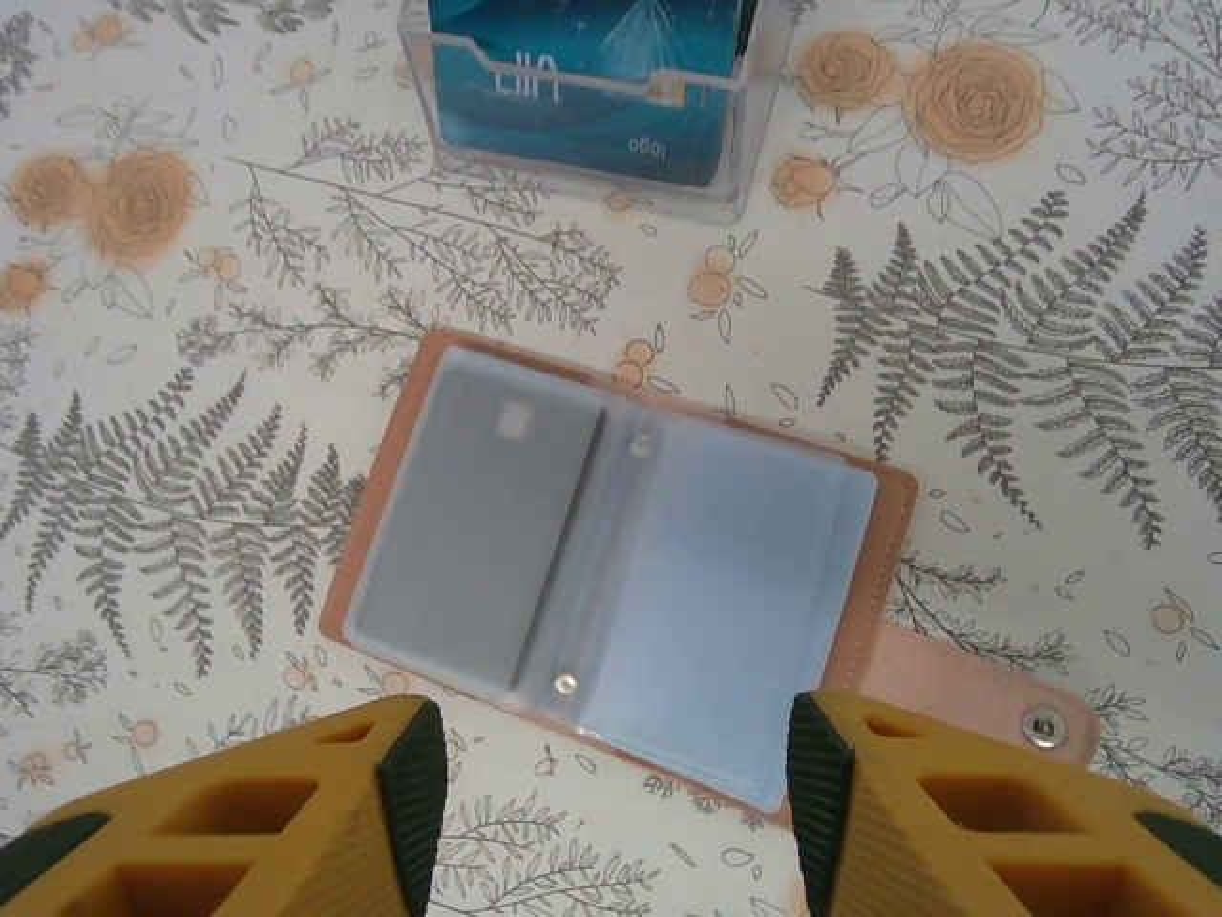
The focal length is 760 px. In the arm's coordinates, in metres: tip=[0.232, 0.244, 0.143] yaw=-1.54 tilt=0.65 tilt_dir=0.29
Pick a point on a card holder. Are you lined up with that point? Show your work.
Card holder: pixel (755, 574)
Spot straight below the gripper: (700, 648)
Gap right in the picture ≈ 0.016 m
Gap up in the picture ≈ 0.021 m
Picture right, in the arm's axes = (cos(yaw), sin(yaw)) = (cos(-1.54), sin(-1.54)) = (0.031, -1.000)
Picture up, in the arm's axes = (-sin(yaw), cos(yaw)) = (1.000, 0.031)
Move = gap right × picture right + gap up × picture up = 0.016 × (0.031, -1.000) + 0.021 × (1.000, 0.031) = (0.021, -0.015) m
Target = tip + move = (0.232, 0.244) + (0.021, -0.015) = (0.253, 0.229) m
Distance to move = √(0.021² + (-0.015)²) = 0.026 m
Lined up (within 0.02 m)? 0.026 ≥ 0.02, so no
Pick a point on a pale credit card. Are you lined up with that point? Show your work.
Pale credit card: pixel (478, 528)
Spot straight below the gripper: (700, 648)
Gap right in the picture ≈ -0.066 m
Gap up in the picture ≈ 0.034 m
Picture right, in the arm's axes = (cos(yaw), sin(yaw)) = (cos(-1.54), sin(-1.54)) = (0.031, -1.000)
Picture up, in the arm's axes = (-sin(yaw), cos(yaw)) = (1.000, 0.031)
Move = gap right × picture right + gap up × picture up = -0.066 × (0.031, -1.000) + 0.034 × (1.000, 0.031) = (0.032, 0.067) m
Target = tip + move = (0.232, 0.244) + (0.032, 0.067) = (0.264, 0.311) m
Distance to move = √(0.032² + 0.067²) = 0.074 m
Lined up (within 0.02 m)? 0.074 ≥ 0.02, so no
